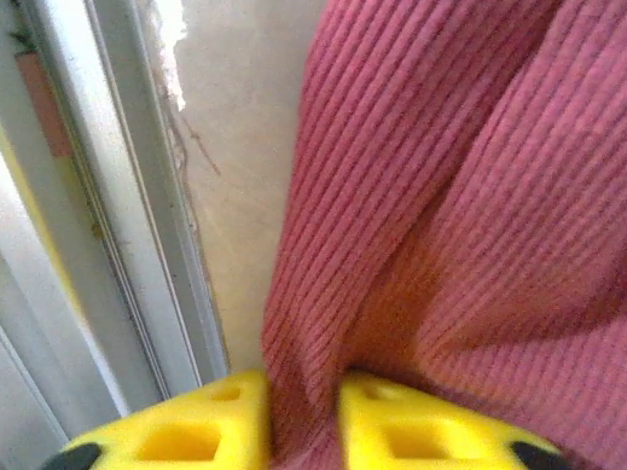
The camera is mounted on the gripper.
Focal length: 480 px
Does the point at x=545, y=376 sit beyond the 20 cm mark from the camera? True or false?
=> False.
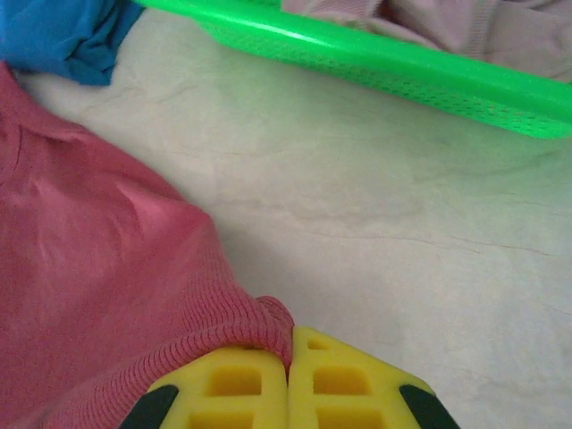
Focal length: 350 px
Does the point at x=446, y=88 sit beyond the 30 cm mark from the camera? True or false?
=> False.
